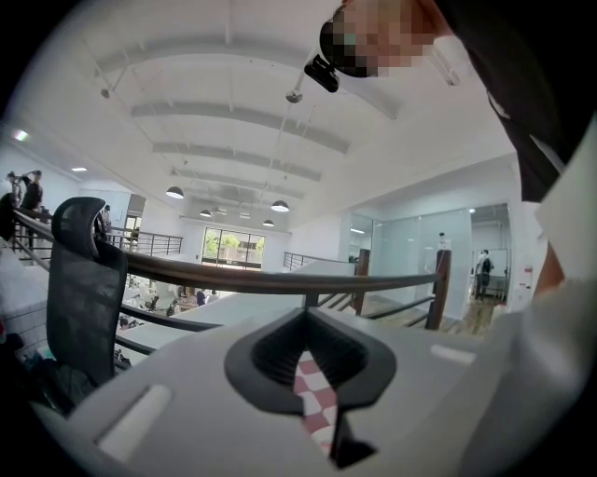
(1) Locate a railing and estimate the distance from the camera (centimetres). If something is missing from the image, reply missing.
Solution: (279,279), 47 centimetres
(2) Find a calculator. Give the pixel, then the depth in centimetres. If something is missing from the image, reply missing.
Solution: missing
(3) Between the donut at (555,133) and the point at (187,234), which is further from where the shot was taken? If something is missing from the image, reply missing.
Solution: missing
